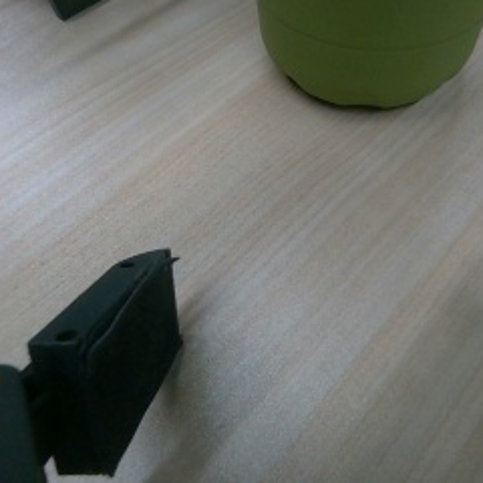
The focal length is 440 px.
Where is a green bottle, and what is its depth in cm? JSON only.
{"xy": [375, 51], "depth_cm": 11.7}
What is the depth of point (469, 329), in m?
0.106
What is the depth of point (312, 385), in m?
0.099
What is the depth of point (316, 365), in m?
0.101
